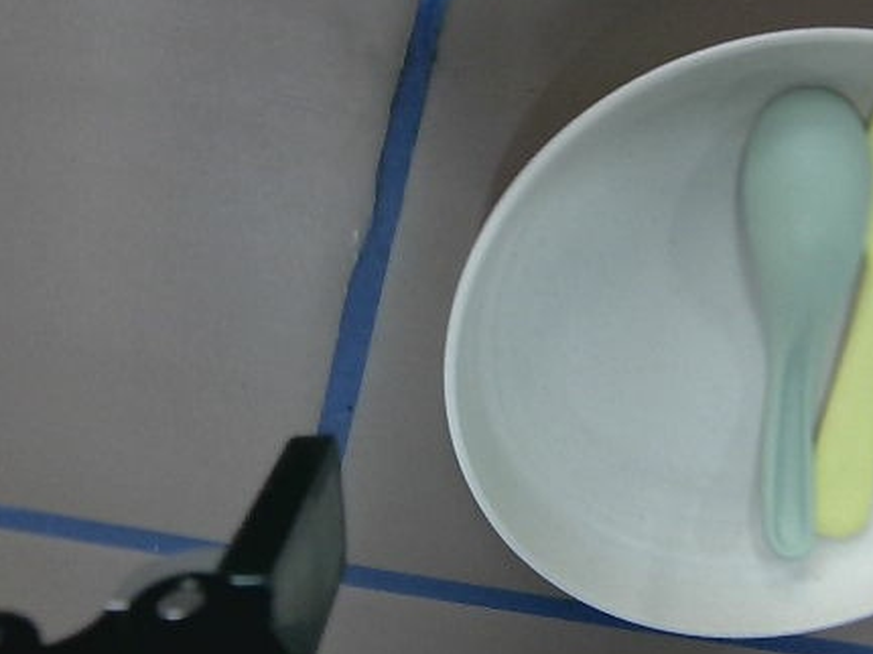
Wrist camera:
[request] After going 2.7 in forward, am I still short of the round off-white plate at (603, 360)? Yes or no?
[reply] yes
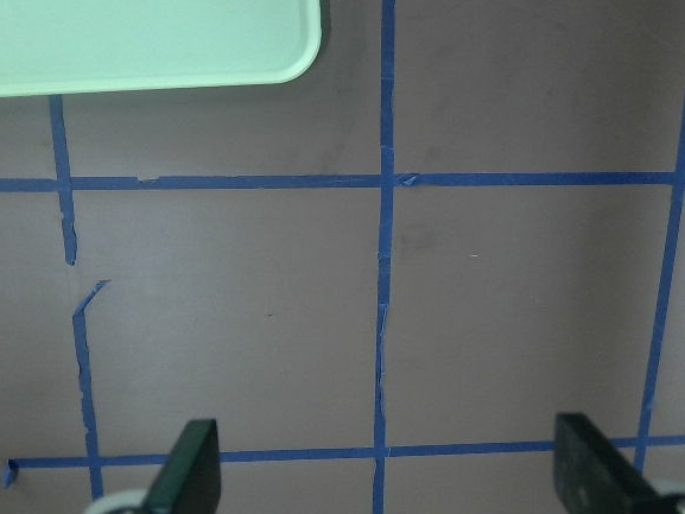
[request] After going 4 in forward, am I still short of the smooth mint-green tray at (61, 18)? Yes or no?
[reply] yes
